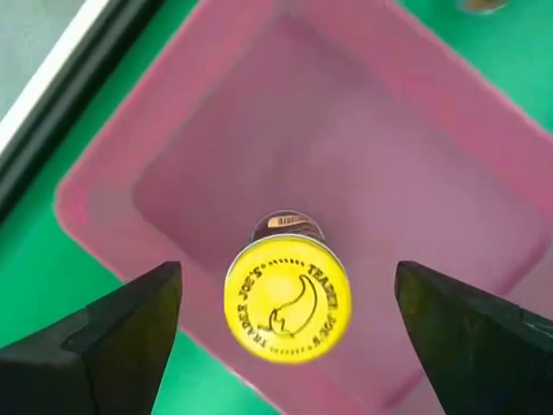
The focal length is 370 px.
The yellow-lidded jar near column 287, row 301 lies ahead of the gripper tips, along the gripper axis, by 0.9 in.
